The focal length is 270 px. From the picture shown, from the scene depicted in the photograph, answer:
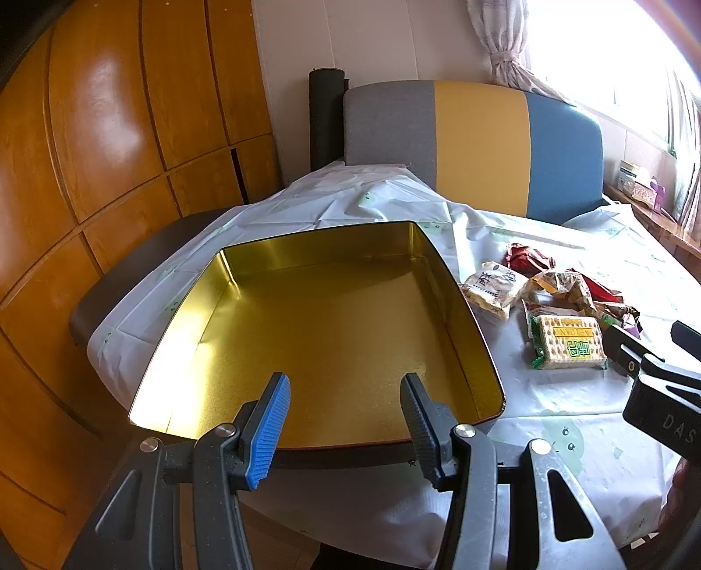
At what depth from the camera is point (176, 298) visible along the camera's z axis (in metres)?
0.365

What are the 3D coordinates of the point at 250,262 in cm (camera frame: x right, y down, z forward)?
(-13.4, -6.2, 36.5)

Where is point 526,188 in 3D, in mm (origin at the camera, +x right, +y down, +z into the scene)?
(696, -449, 783)

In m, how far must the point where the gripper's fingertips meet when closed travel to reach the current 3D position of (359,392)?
0.091

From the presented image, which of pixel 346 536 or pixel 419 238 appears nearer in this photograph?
pixel 346 536

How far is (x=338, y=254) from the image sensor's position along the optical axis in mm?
361

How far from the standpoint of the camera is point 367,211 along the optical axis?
47.7 centimetres

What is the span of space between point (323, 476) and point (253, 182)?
1350mm

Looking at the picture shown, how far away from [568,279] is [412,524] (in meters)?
0.281

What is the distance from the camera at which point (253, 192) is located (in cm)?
121.6

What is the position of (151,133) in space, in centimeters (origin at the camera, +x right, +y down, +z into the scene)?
(-66.0, -58.9, 59.8)

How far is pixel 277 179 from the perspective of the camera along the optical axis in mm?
1390

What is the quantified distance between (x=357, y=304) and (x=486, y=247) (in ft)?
0.749

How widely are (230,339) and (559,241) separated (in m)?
0.546

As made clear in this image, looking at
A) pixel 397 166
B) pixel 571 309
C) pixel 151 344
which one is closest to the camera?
pixel 571 309

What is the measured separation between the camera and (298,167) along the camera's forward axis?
1381mm

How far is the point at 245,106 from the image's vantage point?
0.996 metres

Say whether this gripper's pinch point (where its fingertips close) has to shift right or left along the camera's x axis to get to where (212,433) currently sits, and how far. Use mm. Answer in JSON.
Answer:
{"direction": "left", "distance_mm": 42}

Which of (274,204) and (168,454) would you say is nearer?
(168,454)

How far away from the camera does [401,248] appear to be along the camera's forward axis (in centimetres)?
35.1

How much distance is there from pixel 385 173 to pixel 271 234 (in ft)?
1.566

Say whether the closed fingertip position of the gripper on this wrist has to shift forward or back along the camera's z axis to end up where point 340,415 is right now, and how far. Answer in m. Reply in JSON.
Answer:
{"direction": "forward", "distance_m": 0.068}

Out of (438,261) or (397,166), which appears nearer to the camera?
(438,261)

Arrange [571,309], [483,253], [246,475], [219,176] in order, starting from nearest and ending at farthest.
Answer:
[246,475] < [571,309] < [483,253] < [219,176]

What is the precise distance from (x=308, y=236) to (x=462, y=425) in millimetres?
313

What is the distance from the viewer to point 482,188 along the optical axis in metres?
0.859

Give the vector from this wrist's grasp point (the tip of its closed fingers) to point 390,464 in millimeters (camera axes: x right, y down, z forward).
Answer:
(31, 71, 26)
